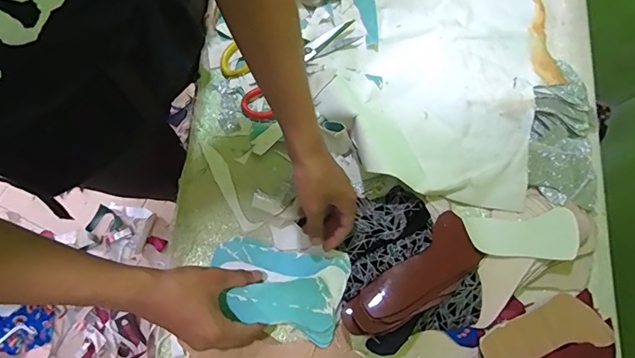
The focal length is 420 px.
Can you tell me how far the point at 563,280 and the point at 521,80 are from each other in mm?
285

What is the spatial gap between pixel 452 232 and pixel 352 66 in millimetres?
283

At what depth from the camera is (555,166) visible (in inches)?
23.68

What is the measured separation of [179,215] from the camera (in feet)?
1.924

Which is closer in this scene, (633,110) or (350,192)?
(350,192)

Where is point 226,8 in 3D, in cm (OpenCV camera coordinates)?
(-8.3, -15.5, 38.4)

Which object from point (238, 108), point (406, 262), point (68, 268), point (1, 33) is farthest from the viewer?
point (238, 108)

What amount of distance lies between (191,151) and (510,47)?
506 millimetres

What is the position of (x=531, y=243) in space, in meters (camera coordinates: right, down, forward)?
(0.282, 0.085, 0.555)

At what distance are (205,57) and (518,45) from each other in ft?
1.568

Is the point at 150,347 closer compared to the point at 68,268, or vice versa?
the point at 68,268

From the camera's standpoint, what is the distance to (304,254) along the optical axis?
55.5cm

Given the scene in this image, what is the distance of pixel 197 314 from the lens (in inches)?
17.55

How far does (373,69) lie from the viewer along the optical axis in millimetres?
632

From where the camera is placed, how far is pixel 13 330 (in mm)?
1229

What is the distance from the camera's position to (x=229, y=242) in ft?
1.831

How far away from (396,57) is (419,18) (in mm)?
79

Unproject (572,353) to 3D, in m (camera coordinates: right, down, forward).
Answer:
(0.321, 0.219, 0.529)

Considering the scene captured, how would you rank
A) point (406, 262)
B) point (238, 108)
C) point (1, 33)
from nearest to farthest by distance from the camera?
point (1, 33)
point (406, 262)
point (238, 108)

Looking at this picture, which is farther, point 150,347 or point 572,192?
point 150,347

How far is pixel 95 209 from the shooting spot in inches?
51.32

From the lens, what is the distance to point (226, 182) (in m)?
0.595

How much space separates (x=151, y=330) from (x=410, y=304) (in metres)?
0.983
